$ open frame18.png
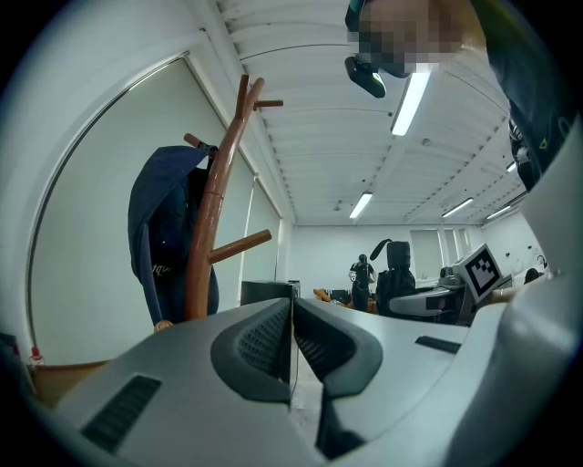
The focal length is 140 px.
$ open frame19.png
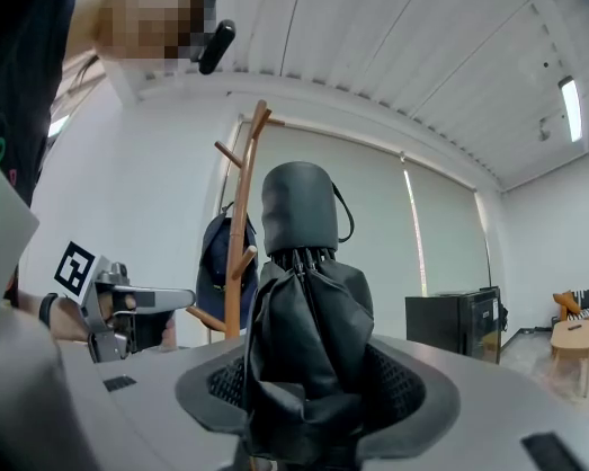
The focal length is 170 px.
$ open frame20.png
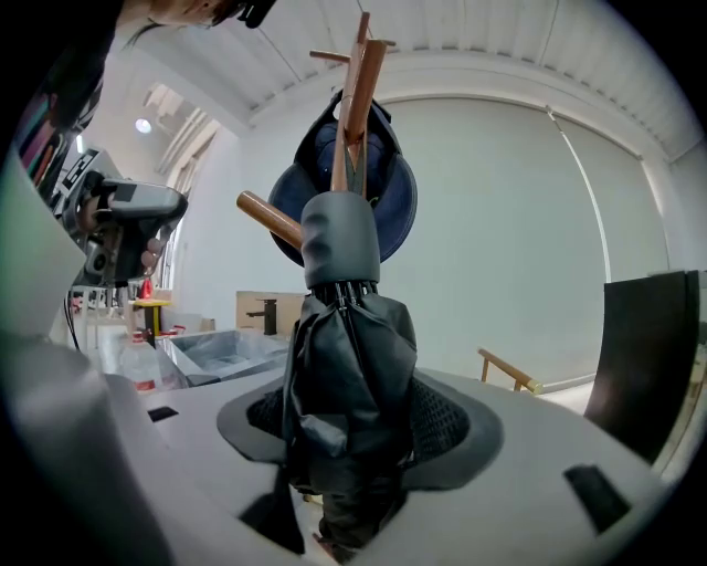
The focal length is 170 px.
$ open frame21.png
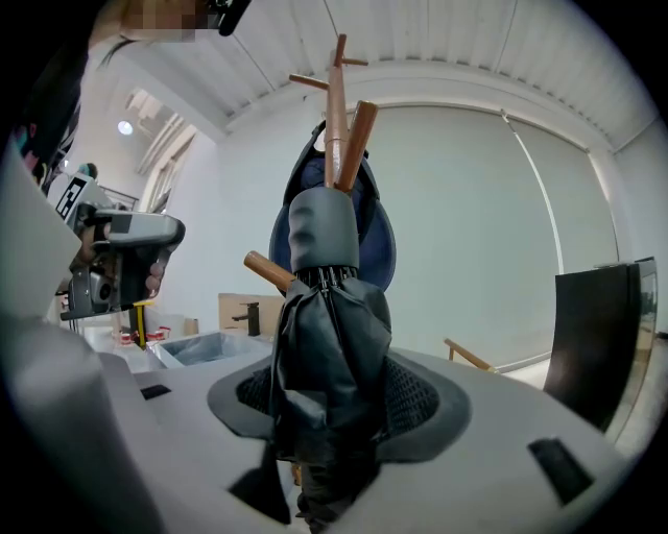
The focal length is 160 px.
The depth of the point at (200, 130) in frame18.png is 3 ft.
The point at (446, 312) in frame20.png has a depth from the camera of 3 ft.
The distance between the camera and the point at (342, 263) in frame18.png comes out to 13 ft.
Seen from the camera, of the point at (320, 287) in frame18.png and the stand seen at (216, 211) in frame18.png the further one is the point at (320, 287) in frame18.png.
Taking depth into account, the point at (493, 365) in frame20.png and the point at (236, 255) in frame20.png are 5 ft apart.
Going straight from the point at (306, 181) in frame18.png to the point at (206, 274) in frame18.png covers 10 ft.
